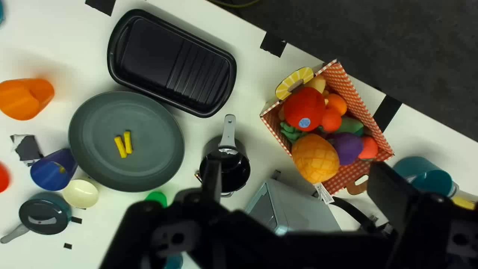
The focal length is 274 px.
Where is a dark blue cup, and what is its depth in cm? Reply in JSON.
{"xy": [52, 174], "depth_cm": 58.4}
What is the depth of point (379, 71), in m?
1.425
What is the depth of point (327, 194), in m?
0.630
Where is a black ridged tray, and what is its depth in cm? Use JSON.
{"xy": [172, 63], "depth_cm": 57.2}
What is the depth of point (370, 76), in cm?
143.0
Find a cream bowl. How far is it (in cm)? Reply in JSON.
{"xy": [80, 193], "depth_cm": 66.7}
